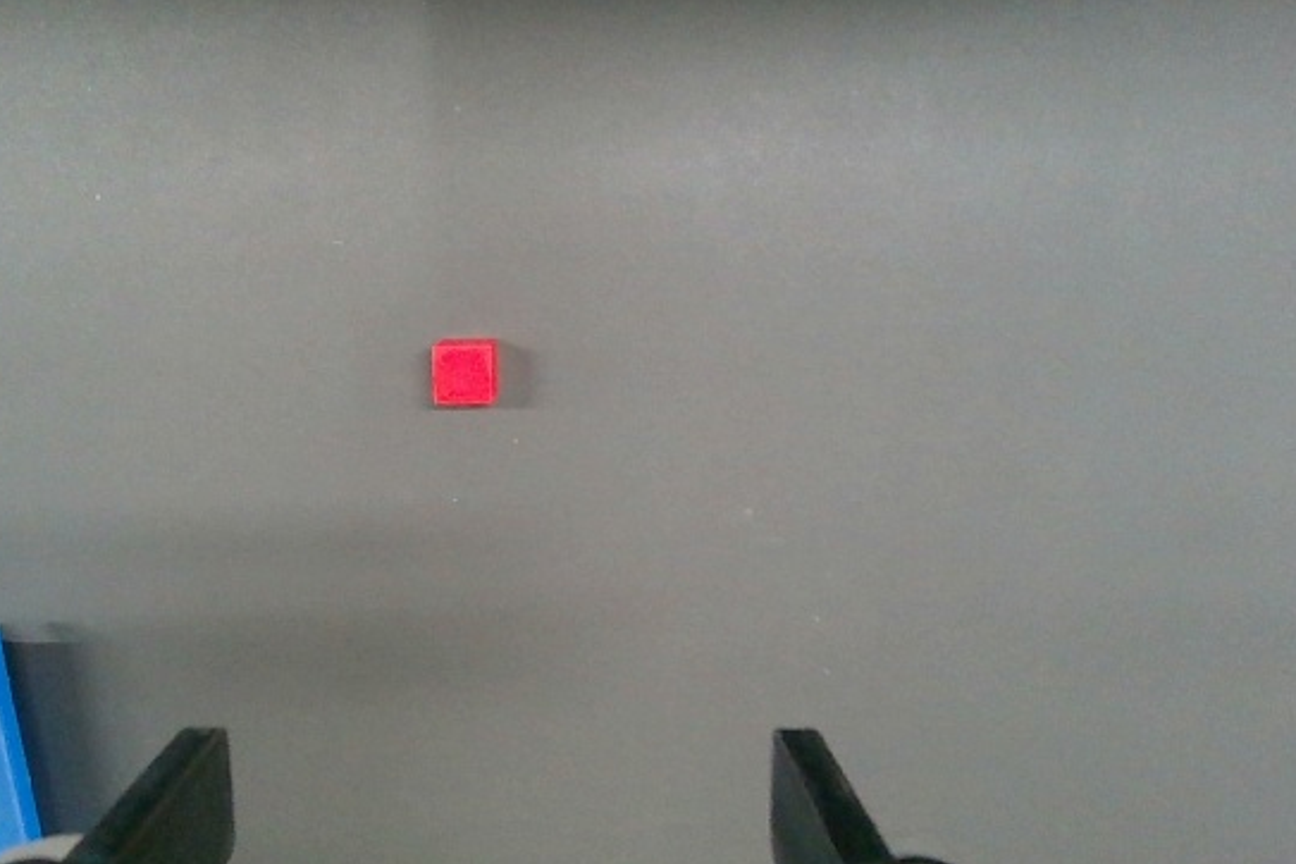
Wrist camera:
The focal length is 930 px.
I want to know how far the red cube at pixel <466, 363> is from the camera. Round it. 56 cm.
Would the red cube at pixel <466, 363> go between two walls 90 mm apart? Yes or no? Yes.
